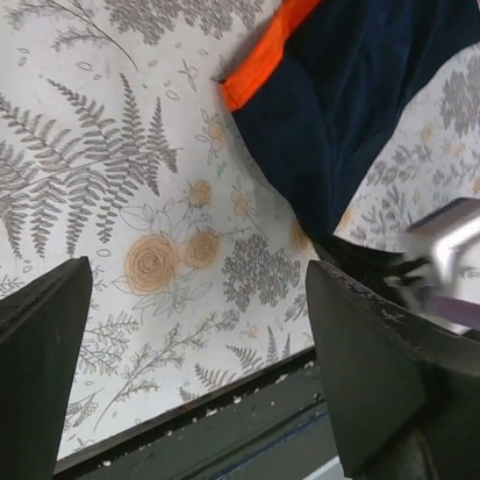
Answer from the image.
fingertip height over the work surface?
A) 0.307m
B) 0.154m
B) 0.154m
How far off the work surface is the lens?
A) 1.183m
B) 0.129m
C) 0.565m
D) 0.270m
D) 0.270m
